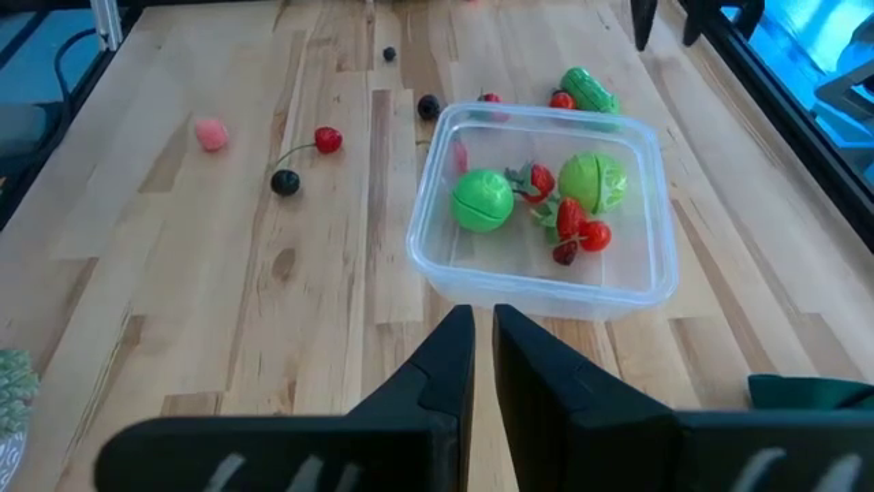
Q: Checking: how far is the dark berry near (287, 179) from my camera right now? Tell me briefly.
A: The range from the camera to the dark berry near (287, 179) is 39.6 cm.
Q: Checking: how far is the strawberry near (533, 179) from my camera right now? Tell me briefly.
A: The range from the camera to the strawberry near (533, 179) is 38.5 cm.
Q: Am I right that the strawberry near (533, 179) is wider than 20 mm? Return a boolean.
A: true
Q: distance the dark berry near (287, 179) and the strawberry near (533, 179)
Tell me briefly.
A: The 3D distance between the dark berry near (287, 179) and the strawberry near (533, 179) comes to 21.7 cm.
